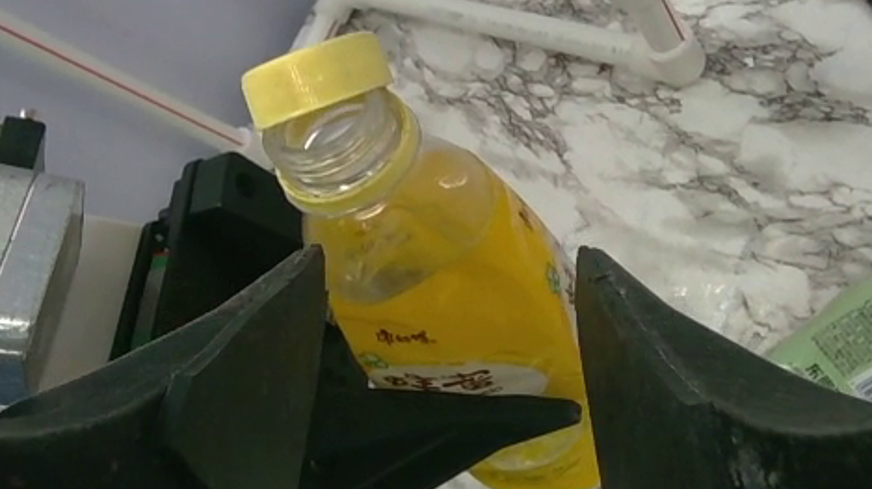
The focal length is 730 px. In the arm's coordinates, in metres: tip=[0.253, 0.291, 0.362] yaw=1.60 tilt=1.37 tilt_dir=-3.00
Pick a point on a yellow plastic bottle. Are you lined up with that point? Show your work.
Yellow plastic bottle: pixel (447, 277)
Where the gripper would land if lowered vertically: (555, 326)
Offset right in the image ≈ -0.014 m
Offset up in the image ≈ 0.007 m
Image right, in the arm's axes = (cos(yaw), sin(yaw)) = (cos(1.60), sin(1.60)) = (-0.029, 1.000)
Image up, in the arm's axes = (-sin(yaw), cos(yaw)) = (-1.000, -0.029)
Move = offset right × image right + offset up × image up = -0.014 × (-0.029, 1.000) + 0.007 × (-1.000, -0.029) = (-0.007, -0.014) m
Goal = tip + move = (0.253, 0.291) + (-0.007, -0.014) = (0.246, 0.277) m
Length of the move = √((-0.007)² + (-0.014)²) = 0.016 m
Lined up (within 0.02 m)? 0.016 < 0.02, so yes
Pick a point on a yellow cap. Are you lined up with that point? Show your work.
Yellow cap: pixel (341, 69)
Where the gripper would land if lowered vertically: (555, 326)
Offset right in the image ≈ -0.004 m
Offset up in the image ≈ 0.032 m
Image right, in the arm's axes = (cos(yaw), sin(yaw)) = (cos(1.60), sin(1.60)) = (-0.029, 1.000)
Image up, in the arm's axes = (-sin(yaw), cos(yaw)) = (-1.000, -0.029)
Move = offset right × image right + offset up × image up = -0.004 × (-0.029, 1.000) + 0.032 × (-1.000, -0.029) = (-0.032, -0.005) m
Goal = tip + move = (0.253, 0.291) + (-0.032, -0.005) = (0.221, 0.286) m
Length of the move = √((-0.032)² + (-0.005)²) = 0.032 m
Lined up (within 0.02 m)? 0.032 ≥ 0.02, so no
